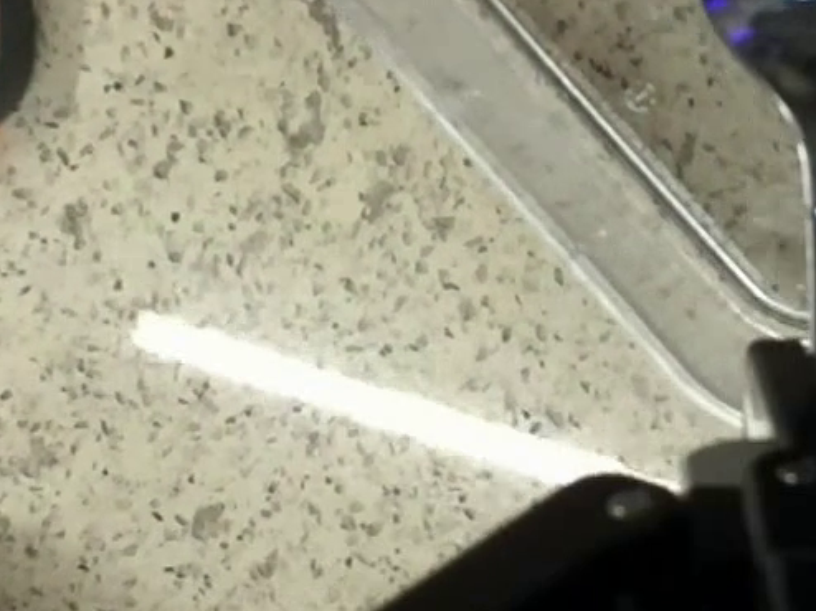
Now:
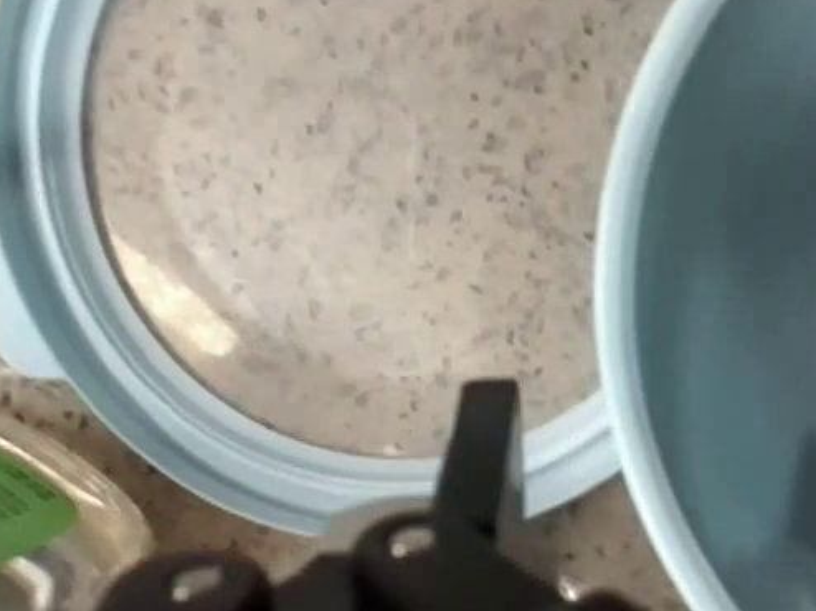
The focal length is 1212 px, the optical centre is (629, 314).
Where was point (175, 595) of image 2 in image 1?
on the gripper
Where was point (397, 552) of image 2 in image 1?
on the gripper
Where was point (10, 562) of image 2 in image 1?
out of view
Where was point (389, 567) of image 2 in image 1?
on the gripper
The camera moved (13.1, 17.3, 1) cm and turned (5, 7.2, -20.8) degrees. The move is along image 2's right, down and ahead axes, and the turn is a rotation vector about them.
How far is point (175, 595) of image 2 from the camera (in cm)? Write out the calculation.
Same point in image 1: it moves with the camera, so can't triangulate
Depth ≈ 10.5 cm
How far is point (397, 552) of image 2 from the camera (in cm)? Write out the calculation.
Same point in image 1: it moves with the camera, so can't triangulate
Depth ≈ 11.4 cm
